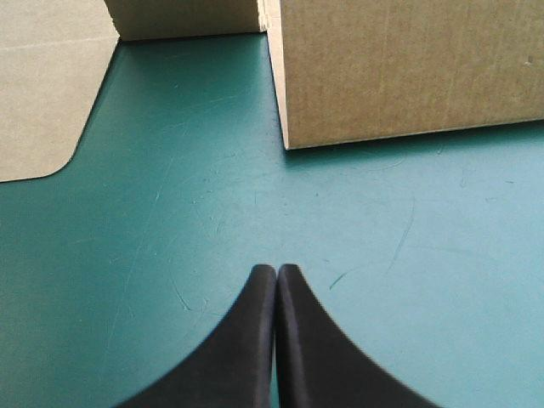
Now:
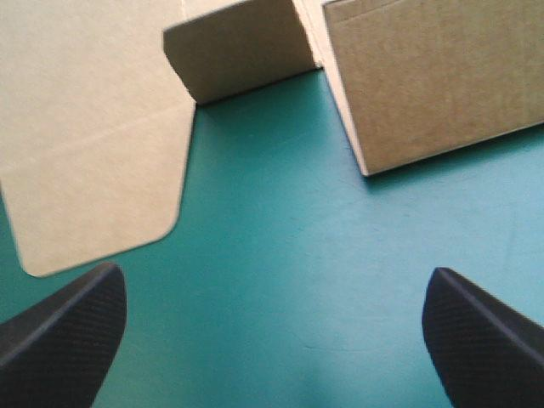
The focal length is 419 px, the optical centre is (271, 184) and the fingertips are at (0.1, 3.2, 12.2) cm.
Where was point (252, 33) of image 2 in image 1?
out of view
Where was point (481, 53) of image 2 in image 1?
[421, 48]
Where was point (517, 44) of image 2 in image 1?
[454, 47]
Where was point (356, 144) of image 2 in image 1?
[284, 116]
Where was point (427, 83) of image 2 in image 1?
[365, 67]
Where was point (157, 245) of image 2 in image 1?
[42, 181]
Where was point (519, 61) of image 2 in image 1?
[453, 65]
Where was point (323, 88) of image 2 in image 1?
[262, 54]
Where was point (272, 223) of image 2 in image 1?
[180, 181]
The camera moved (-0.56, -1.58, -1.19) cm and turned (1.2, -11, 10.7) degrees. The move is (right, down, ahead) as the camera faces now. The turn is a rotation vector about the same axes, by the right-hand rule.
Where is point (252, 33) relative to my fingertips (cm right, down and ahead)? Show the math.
Match in image 1: out of view, so can't triangulate
Depth by eye ≈ 25.8 cm
Right of the camera = (x - centre x) × depth / focal length = (252 - 271) × 25.8 / 419 = -1.2 cm
Down from the camera = (y - centre y) × depth / focal length = (33 - 184) × 25.8 / 419 = -9.3 cm
From the fingertips = (right, down, depth) - fingertips = (-1.2, -9.3, 25.8) - (0.1, 3.2, 12.2) = (-1.3, -12.5, 13.6) cm
Would closing now pinch that exact spot? no
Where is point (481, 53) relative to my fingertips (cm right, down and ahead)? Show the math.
Match in image 1: (421, 48)
Lens distortion: small
With the camera's turn undone = (421, 48) rotated by (-1.2, 11, -10.7) degrees = (487, 11)
Disparity in y = 11 - 53 = -42 px
Pixels from centre = 11 - 184 = -173 px
Depth = (focal length × move down - pixels from centre × move ahead) / disparity = (419 × (-1.58) - (-173) × (-1.19)) / (-42) = (-662.02 - 205.87) / (-42) = -867.89 / (-42) = 20.7 cm
Right of the camera = (x - centre x) × depth / focal length = (481 - 271) × 20.7 / 419 = 10.4 cm
Down from the camera = (y - centre y) × depth / focal length = (53 - 184) × 20.7 / 419 = -6.5 cm
From the fingertips = (right, down, depth) - fingertips = (10.4, -6.5, 20.7) - (0.1, 3.2, 12.2) = (10.3, -9.7, 8.5) cm
Would closing now pinch that exact spot? no
